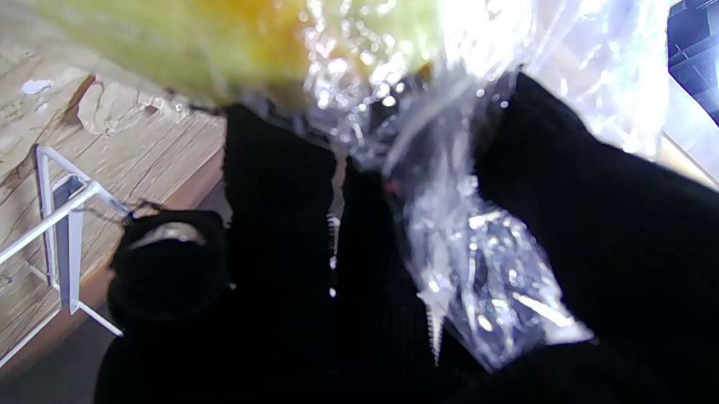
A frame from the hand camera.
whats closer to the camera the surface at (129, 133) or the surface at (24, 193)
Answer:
That would be the surface at (24, 193).
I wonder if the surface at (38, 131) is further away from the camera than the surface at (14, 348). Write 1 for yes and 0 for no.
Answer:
0
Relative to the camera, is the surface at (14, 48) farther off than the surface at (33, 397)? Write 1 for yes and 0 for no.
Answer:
0
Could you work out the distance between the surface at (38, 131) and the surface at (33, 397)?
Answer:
About 14.8 in.
